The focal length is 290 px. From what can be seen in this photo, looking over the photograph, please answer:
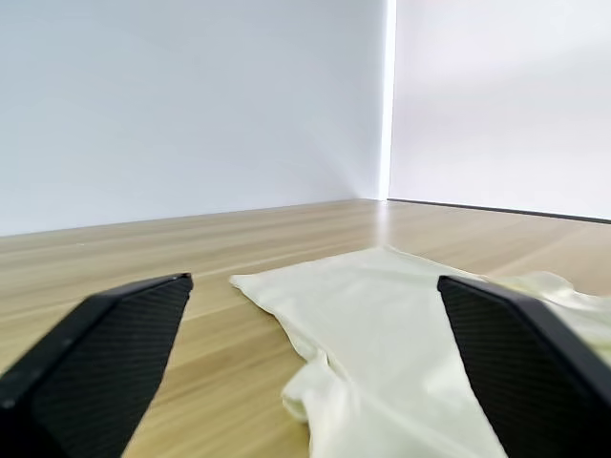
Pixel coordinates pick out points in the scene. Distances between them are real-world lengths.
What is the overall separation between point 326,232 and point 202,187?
13.21 inches

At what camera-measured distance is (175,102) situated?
616mm

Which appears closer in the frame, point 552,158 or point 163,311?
point 163,311

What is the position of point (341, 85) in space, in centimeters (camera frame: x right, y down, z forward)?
(9.1, -47.0, 84.6)

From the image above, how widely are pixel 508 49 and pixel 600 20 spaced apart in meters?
0.18

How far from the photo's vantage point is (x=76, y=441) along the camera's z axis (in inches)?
2.01

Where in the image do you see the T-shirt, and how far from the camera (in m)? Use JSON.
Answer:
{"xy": [401, 324], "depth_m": 0.269}

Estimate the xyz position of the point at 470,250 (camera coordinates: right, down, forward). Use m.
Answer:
(0.262, 0.007, 0.474)

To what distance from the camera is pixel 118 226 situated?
592 millimetres

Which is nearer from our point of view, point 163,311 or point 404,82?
point 163,311

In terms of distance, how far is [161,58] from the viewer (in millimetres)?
578

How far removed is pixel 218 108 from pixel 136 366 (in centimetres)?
71.4

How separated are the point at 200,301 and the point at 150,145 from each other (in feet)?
1.52

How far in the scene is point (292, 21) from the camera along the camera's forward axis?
70.4cm

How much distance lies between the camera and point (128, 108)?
22.49 inches

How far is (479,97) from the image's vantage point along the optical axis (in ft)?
2.60

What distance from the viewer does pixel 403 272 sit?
1.261 feet

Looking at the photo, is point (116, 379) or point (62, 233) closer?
point (116, 379)
